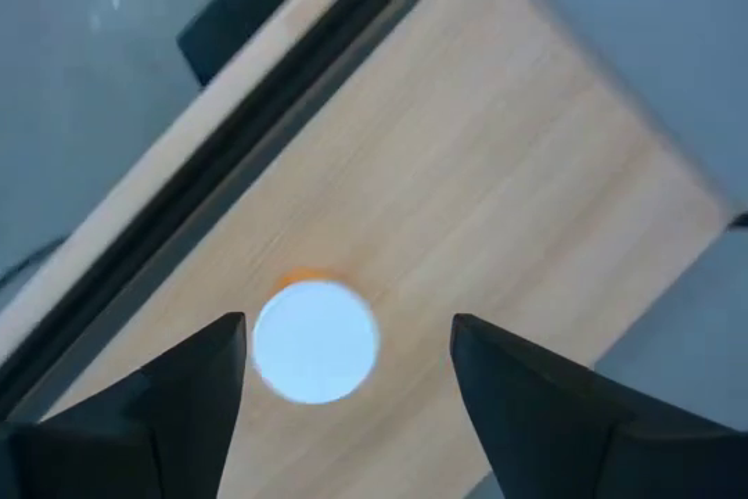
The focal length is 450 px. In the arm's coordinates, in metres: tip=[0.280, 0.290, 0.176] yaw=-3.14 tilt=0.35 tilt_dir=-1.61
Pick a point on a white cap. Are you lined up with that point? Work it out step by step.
White cap: pixel (316, 337)
Where the gripper would land: (336, 306)
Error right in the image ≈ -0.007 m
Error up in the image ≈ -0.011 m
Image right, in the arm's axes = (cos(yaw), sin(yaw)) = (cos(-3.14), sin(-3.14)) = (-1.000, -0.002)
Image up, in the arm's axes = (-sin(yaw), cos(yaw)) = (0.002, -1.000)
Move = error right × image right + error up × image up = -0.007 × (-1.000, -0.002) + (-0.011) × (0.002, -1.000) = (0.007, 0.011) m
Target = tip + move = (0.280, 0.290) + (0.007, 0.011) = (0.287, 0.301) m
Distance to move = √(0.007² + 0.011²) = 0.013 m
Lined up (within 0.02 m)? 0.013 < 0.02, so yes
